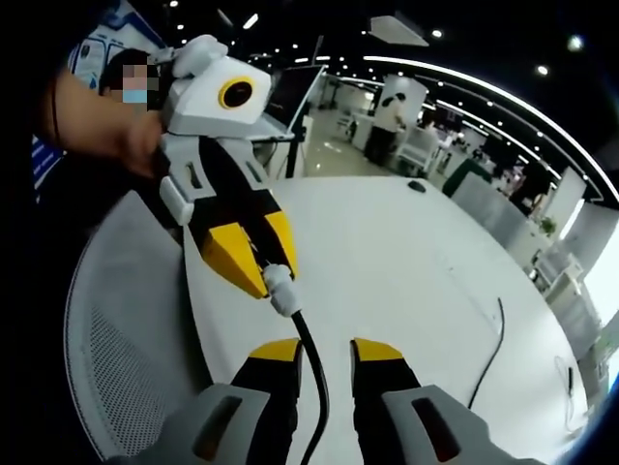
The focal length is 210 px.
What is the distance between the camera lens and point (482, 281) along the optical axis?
1.597 ft

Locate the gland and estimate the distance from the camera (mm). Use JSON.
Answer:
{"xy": [278, 288], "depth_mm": 117}

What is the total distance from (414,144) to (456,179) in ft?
2.596

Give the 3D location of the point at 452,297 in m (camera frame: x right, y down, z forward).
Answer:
(0.324, 0.139, 0.409)

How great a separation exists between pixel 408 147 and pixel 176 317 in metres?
3.037

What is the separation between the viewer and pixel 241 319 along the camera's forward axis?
28.0 cm

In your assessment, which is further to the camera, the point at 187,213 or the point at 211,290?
the point at 211,290

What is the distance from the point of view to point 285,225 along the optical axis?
0.149 m

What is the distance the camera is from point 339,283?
379 millimetres

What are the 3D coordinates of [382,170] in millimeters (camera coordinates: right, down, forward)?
(1091, -1202, 3269)

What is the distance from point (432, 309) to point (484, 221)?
0.807 metres

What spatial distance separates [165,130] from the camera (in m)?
0.101

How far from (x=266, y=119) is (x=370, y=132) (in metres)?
3.261

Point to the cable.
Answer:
[311,358]

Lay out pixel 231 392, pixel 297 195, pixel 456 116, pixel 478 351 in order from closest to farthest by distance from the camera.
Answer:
1. pixel 231 392
2. pixel 478 351
3. pixel 297 195
4. pixel 456 116

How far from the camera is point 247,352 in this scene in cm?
24.5

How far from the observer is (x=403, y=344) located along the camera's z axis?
0.994 ft

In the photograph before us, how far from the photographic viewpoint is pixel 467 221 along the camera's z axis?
808 mm

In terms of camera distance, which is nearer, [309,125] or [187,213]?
[187,213]
